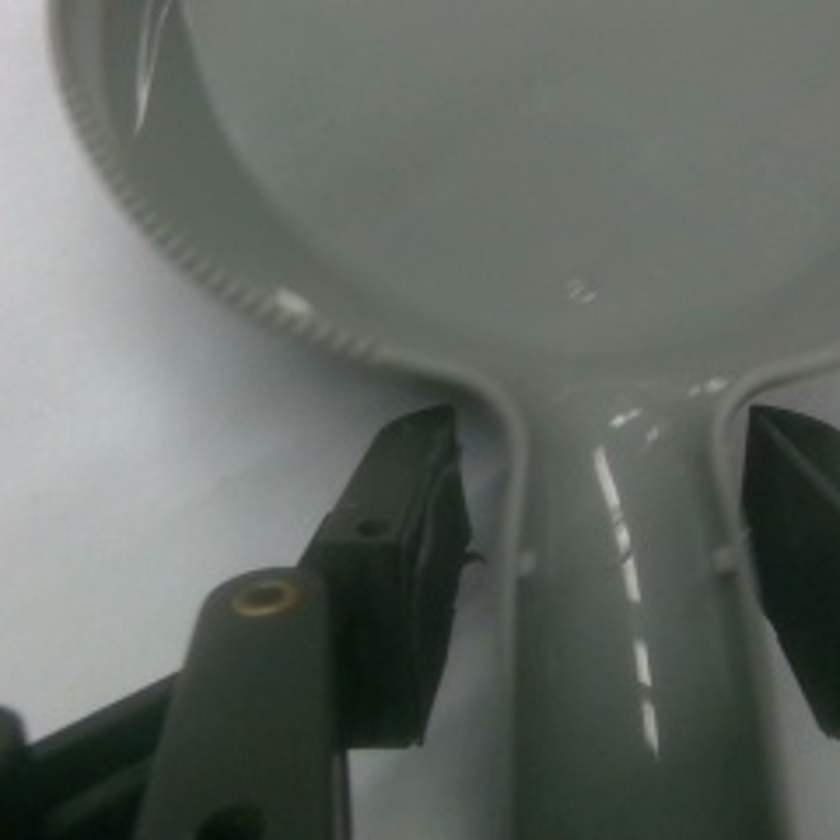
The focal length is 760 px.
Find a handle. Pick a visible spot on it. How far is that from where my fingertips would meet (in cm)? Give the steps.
Where the fingertips would meet: at (593, 470), depth ≈ 11.4 cm
Handle: at (638, 656), depth ≈ 8.4 cm
Forward = object depth − fingertip depth = 8.4 − 11.4 = -3.0 cm
Right of the fingertips ≈ 0.3 cm
Down from the fingertips ≈ 1.9 cm
Straight-line distance = √(forward² + right² + down²) = √((-3.0)² + 0.3² + 1.9²) = 3.6 cm
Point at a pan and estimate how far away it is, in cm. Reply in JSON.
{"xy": [607, 208], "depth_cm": 13.9}
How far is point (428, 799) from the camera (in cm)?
11.1
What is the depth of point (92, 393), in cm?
13.2
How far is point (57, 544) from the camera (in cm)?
12.3
